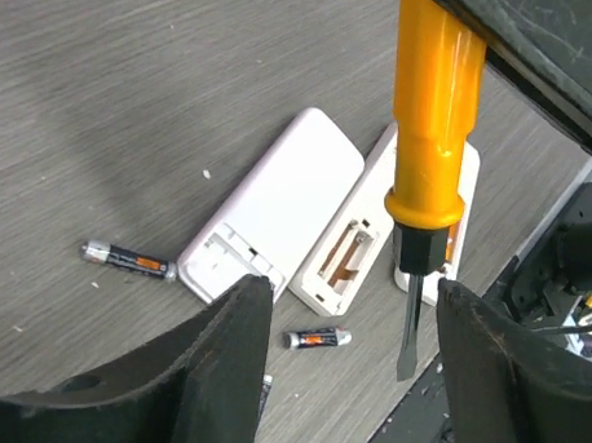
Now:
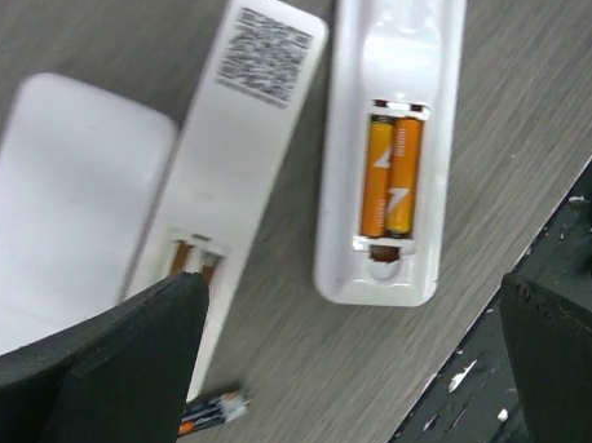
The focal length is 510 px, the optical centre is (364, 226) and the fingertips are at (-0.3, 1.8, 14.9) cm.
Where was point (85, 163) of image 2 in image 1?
[323, 162]
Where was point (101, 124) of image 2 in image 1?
[335, 149]
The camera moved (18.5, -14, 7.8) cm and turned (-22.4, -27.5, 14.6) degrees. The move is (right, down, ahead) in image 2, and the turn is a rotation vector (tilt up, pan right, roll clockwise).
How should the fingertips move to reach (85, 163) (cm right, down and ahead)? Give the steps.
Same point in image 1: (323, 162)
Lens distortion: small
Without the rotation = (323, 162) rotated by (22.4, 27.5, -14.6) degrees = (543, -100)
Shift in x = 543 - 85 = 458 px
Pixels from centre = 543 - 364 = 179 px
Depth = (focal length × move right - pixels from centre × move ahead) / shift = (510 × 18.5 - 179 × 7.8) / 458 = (9435 - 1396.2) / 458 = 8038.8 / 458 = 17.6 cm
Right of the camera = (x - centre x) × depth / focal length = (85 - 364) × 17.6 / 510 = -9.6 cm
Down from the camera = (y - centre y) × depth / focal length = (163 - 226) × 17.6 / 510 = -2.2 cm
Offset = (right, down, depth) - fingertips = (-9.6, -2.2, 17.6) - (-0.3, 1.8, 14.9) = (-9.3, -4.0, 2.7) cm
Would closing now pinch that exact spot? no
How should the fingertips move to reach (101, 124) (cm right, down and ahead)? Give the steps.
Same point in image 1: (335, 149)
Lens distortion: small
Without the rotation = (335, 149) rotated by (22.4, 27.5, -14.6) degrees = (555, -124)
Shift in x = 555 - 101 = 454 px
Pixels from centre = 555 - 364 = 191 px
Depth = (focal length × move right - pixels from centre × move ahead) / shift = (510 × 18.5 - 191 × 7.8) / 454 = (9435 - 1489.8) / 454 = 7945.2 / 454 = 17.5 cm
Right of the camera = (x - centre x) × depth / focal length = (101 - 364) × 17.5 / 510 = -9.0 cm
Down from the camera = (y - centre y) × depth / focal length = (124 - 226) × 17.5 / 510 = -3.5 cm
Offset = (right, down, depth) - fingertips = (-9.0, -3.5, 17.5) - (-0.3, 1.8, 14.9) = (-8.7, -5.3, 2.6) cm
Would closing now pinch that exact spot? no
